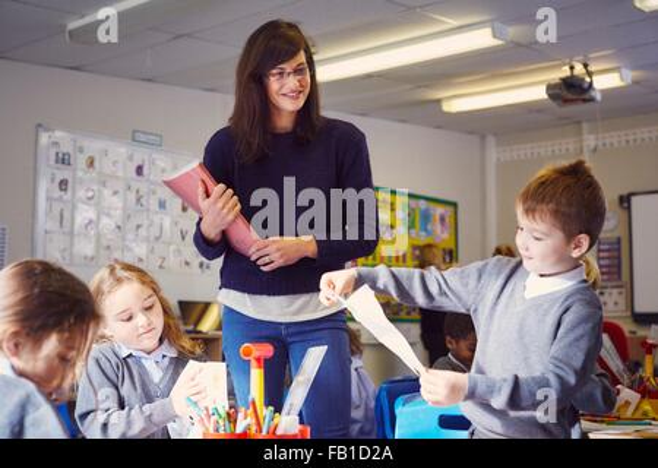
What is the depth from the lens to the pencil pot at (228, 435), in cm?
118.4
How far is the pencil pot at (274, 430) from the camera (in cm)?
121.1
